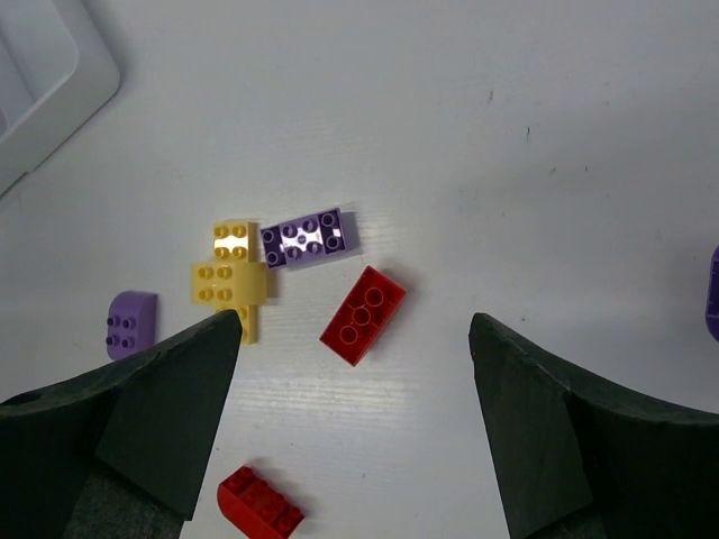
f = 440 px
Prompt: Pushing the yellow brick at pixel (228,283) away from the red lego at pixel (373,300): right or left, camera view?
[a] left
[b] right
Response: [a]

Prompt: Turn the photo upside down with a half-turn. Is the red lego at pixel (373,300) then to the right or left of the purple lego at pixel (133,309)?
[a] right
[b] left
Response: [b]

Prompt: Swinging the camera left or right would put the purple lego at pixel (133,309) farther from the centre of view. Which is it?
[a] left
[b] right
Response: [b]

